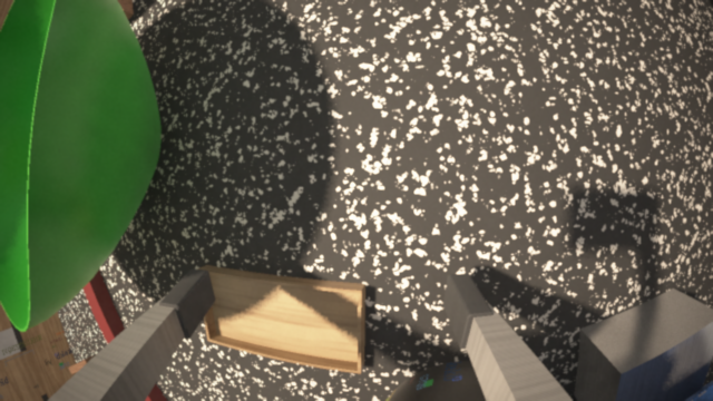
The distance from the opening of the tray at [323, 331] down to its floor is 0.8cm.
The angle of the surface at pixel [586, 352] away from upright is 0°.
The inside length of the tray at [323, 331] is 9.3cm.
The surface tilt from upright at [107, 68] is 18°.
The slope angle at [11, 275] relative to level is 78°.
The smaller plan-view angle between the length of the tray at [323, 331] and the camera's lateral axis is 0°.
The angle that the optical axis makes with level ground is 77°.
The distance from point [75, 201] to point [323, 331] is 12.9cm.
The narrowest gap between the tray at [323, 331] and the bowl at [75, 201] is 4.7cm.
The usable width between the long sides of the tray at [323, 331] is 4.4cm.
